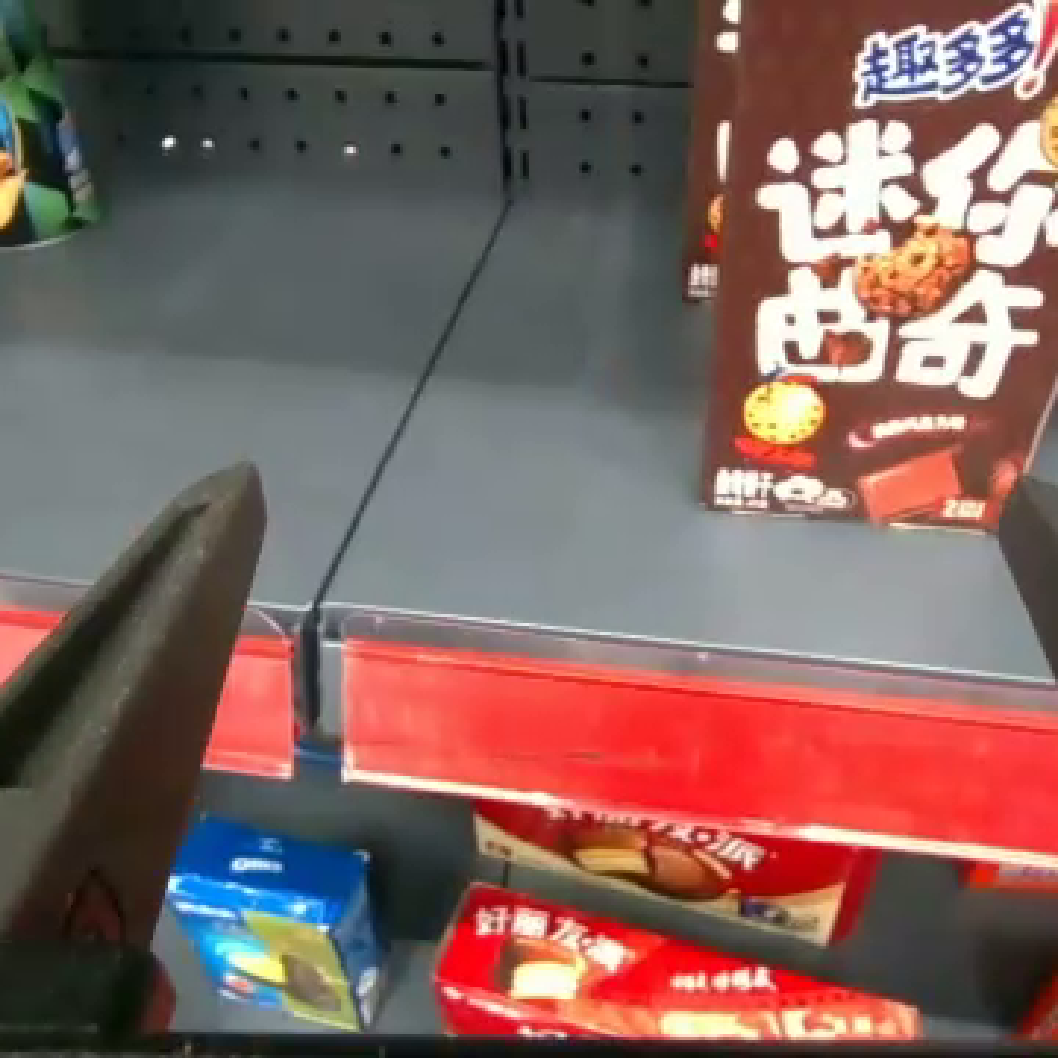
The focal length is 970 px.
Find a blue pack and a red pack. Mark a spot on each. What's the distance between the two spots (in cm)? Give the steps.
Blue pack: pixel (265, 894), depth ≈ 49.7 cm
Red pack: pixel (774, 883), depth ≈ 57.9 cm
Offset in the image plane ≈ 28.2 cm
Depth offset = 57.9 - 49.7 = 8.2 cm
Distance = √(offset in the image plane² + depth offset²) = √(28.2² + 8.2²) = 29.4 cm
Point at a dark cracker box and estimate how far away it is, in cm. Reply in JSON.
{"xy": [944, 119], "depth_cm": 21.0}
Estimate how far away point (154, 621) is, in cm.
9.2
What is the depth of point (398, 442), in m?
0.324
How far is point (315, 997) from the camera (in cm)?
55.1
